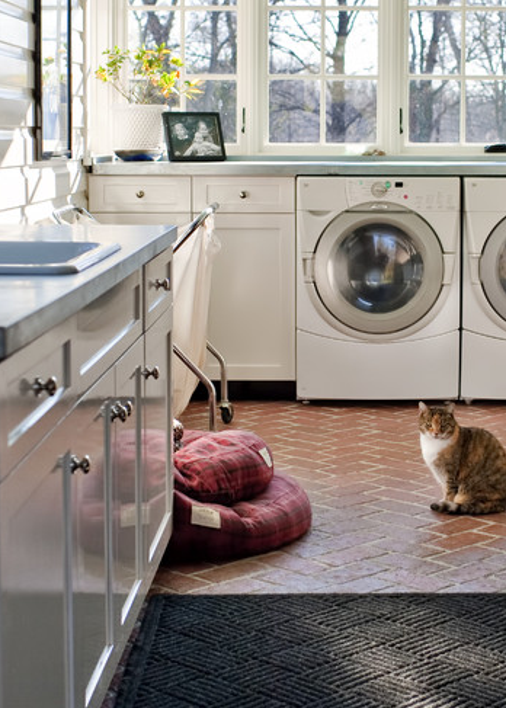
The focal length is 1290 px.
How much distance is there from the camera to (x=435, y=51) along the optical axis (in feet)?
20.8

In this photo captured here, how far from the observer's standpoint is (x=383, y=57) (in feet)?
20.8

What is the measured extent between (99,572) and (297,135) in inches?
171

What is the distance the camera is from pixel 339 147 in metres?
6.44

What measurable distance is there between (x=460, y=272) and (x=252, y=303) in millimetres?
946

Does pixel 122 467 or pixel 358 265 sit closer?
pixel 122 467

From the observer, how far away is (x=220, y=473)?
12.7 ft

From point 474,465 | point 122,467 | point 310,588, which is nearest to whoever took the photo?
point 122,467

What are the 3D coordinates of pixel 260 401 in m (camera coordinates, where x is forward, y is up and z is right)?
(5.91, -0.22, 0.04)

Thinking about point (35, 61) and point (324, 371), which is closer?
point (35, 61)

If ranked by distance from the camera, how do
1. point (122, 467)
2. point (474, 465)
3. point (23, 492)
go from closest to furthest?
1. point (23, 492)
2. point (122, 467)
3. point (474, 465)

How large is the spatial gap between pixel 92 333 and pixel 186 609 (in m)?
1.21

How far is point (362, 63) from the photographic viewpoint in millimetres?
6391

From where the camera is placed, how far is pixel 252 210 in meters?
5.76

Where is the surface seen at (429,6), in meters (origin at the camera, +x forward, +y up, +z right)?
(6.32, 1.74, 0.88)

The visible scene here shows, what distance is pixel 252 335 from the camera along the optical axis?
5860 mm

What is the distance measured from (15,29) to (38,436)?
10.1 feet

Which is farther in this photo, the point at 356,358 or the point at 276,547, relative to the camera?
the point at 356,358

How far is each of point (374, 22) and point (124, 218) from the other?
1.68m

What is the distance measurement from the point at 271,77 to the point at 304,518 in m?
3.15

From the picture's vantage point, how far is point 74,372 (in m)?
2.13

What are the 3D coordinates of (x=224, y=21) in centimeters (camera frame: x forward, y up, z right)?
(643, 168, -15)

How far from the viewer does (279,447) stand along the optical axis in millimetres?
5047
